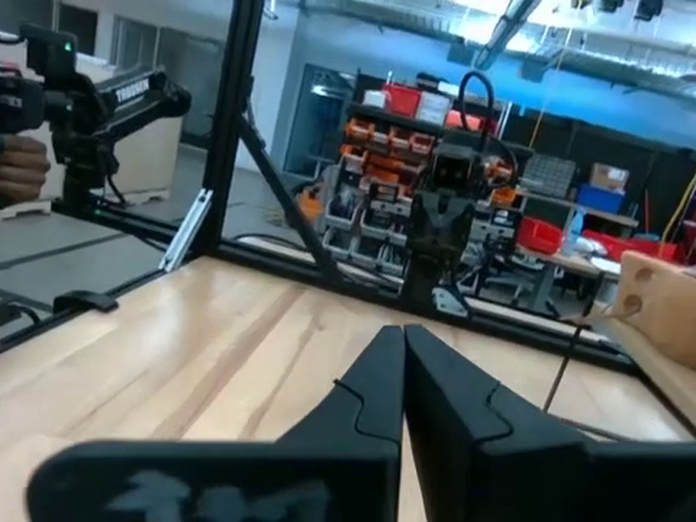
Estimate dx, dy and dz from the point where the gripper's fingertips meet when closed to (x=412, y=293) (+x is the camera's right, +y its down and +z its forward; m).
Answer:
(0.092, 0.033, 0.642)

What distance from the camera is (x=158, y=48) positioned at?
15.226ft

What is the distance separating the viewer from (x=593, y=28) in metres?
4.403

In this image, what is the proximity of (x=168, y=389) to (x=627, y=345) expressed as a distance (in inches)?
15.66

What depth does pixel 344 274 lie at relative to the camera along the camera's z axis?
77.3cm

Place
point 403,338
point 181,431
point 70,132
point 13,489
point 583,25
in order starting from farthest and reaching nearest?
point 583,25
point 70,132
point 181,431
point 13,489
point 403,338

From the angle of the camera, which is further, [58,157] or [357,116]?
[357,116]

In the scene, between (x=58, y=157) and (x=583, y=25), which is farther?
(x=583, y=25)

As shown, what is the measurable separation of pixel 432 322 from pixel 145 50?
16.274 ft

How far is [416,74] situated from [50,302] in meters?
4.048

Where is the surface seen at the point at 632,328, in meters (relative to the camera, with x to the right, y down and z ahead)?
(0.258, 0.061, 0.417)

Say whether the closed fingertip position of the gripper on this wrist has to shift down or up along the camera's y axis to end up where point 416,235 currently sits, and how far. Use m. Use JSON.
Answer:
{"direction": "up", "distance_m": 0.049}

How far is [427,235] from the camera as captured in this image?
538 millimetres

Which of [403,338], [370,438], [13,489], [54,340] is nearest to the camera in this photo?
[370,438]

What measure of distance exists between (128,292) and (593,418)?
0.589 meters

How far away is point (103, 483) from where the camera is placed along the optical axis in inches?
1.38

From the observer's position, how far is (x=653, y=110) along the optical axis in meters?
4.457

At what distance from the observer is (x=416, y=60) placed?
15.959ft

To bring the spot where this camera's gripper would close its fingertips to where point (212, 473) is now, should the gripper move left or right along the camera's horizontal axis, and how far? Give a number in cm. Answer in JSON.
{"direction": "left", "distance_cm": 2.2}

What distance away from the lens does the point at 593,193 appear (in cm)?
411.2

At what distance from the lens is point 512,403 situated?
0.217ft

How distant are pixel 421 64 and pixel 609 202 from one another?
2310 mm

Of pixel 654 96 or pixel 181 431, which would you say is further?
pixel 654 96

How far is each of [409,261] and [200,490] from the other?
0.725 metres

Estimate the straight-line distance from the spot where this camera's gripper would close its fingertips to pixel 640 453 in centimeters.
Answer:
7.6

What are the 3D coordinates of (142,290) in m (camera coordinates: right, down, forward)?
(-0.260, 0.038, 0.596)

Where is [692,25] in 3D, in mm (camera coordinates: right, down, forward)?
(3150, -2155, 4201)
